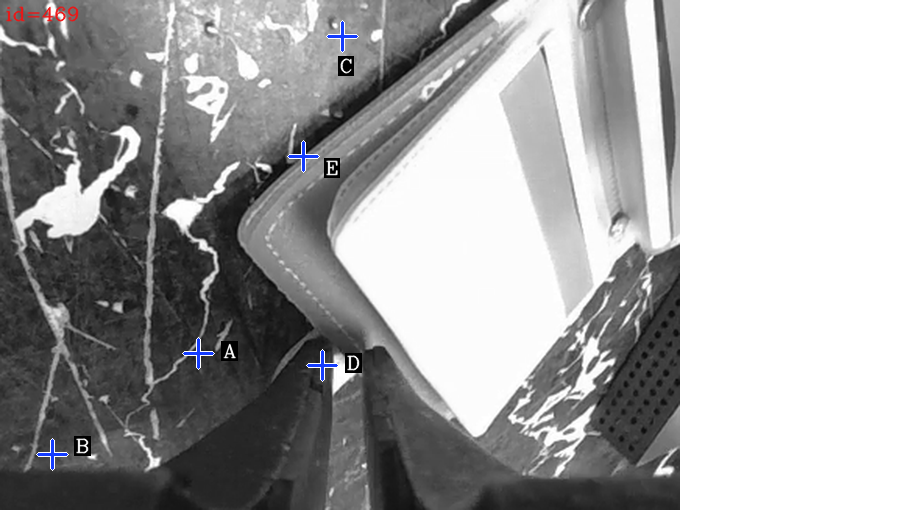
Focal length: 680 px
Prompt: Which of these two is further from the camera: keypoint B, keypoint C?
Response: Keypoint B

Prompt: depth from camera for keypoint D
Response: Approximately 129 millimetres

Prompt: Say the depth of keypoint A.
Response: Approximately 133 millimetres

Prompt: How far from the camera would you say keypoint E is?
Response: Approximately 116 millimetres

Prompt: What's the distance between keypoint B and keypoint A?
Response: Approximately 33 millimetres

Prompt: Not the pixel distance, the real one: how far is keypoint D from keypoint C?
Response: Approximately 60 millimetres

